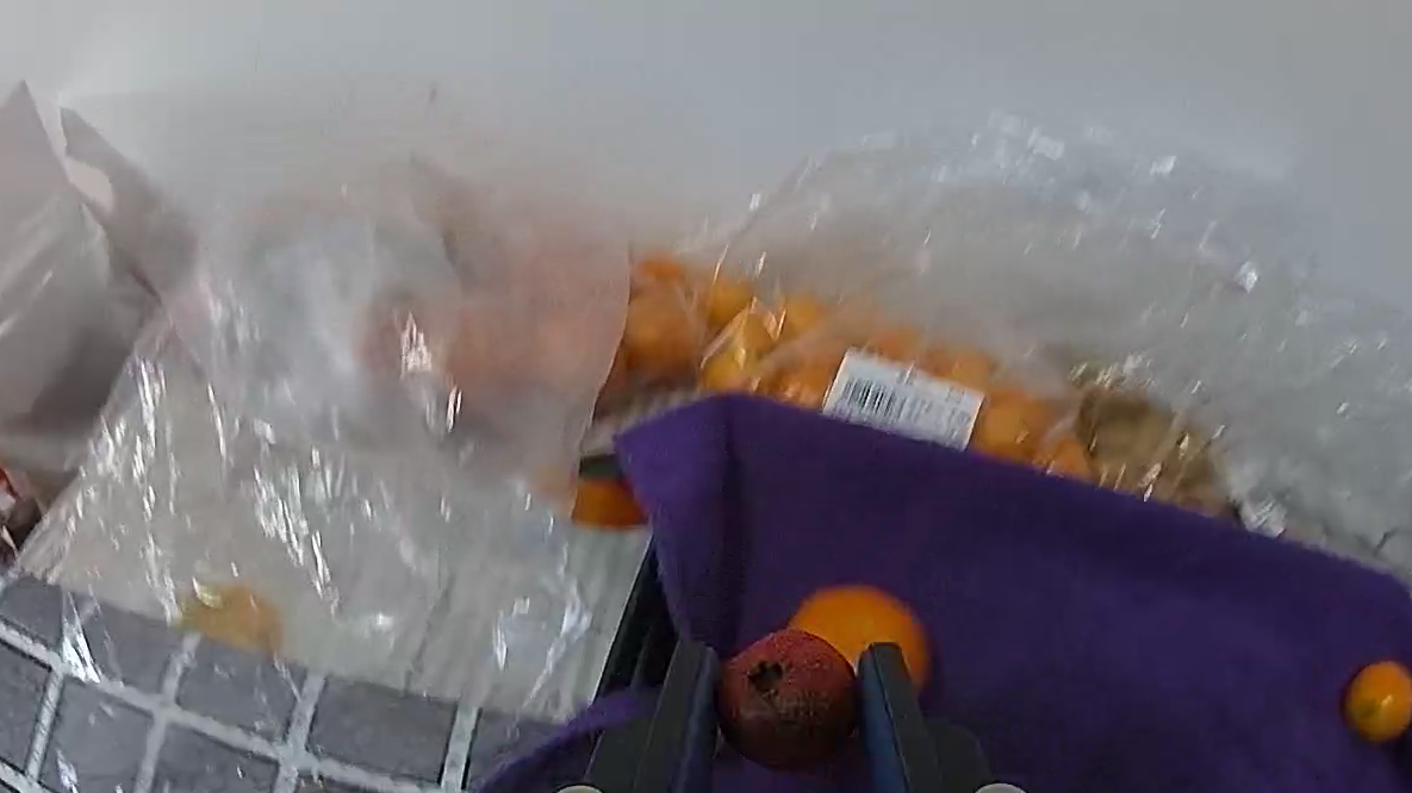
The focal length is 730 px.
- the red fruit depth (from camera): 109 mm.
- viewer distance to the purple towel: 230 mm.
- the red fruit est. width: 22 mm.
